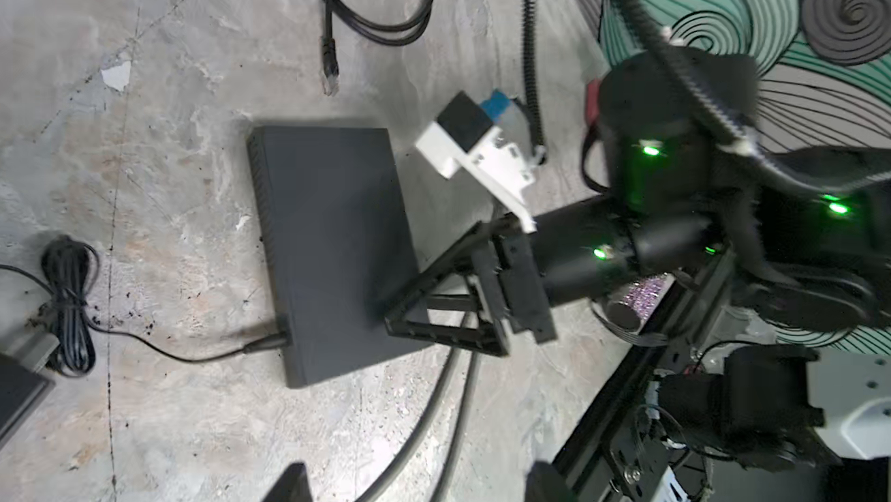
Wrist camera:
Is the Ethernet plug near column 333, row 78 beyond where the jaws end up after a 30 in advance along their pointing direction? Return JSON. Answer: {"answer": false}
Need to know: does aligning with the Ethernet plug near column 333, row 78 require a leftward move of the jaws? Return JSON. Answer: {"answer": true}
